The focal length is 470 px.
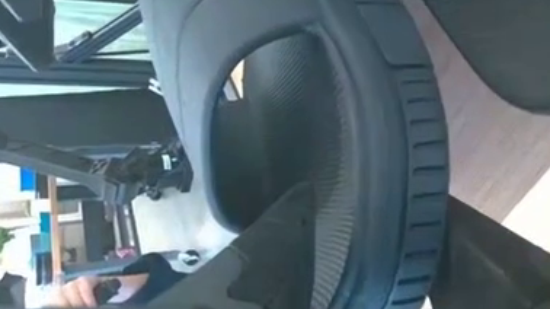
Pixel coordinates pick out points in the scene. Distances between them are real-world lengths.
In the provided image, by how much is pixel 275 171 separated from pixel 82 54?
65.3 cm

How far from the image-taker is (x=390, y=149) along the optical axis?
3.33 inches

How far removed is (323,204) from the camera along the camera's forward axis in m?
0.11

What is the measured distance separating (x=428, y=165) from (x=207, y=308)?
48 mm

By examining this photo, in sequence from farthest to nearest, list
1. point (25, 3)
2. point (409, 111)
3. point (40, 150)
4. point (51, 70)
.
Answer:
point (40, 150) → point (51, 70) → point (25, 3) → point (409, 111)

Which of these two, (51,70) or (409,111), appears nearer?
(409,111)

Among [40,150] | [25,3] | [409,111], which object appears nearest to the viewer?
[409,111]

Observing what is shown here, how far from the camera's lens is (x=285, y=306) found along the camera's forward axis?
0.231 feet

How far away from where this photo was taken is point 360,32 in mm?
89

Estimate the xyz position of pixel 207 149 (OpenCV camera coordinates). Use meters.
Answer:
(-0.014, -0.001, 0.107)

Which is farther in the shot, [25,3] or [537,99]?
[25,3]

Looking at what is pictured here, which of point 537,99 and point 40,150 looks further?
point 40,150

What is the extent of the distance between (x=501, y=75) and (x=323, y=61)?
4.2 cm

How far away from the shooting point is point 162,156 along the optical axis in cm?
95.4

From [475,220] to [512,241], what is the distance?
0.41 inches

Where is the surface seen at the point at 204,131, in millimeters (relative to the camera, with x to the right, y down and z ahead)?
(-15, -5, 104)

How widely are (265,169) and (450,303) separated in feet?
0.22

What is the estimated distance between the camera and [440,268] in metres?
0.09

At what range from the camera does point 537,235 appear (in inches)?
10.87

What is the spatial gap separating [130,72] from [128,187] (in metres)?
0.26

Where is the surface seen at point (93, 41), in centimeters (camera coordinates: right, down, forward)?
(-25.6, -16.2, 70.1)

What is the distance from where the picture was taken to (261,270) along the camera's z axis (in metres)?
0.07

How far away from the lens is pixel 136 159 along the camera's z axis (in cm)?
93.7
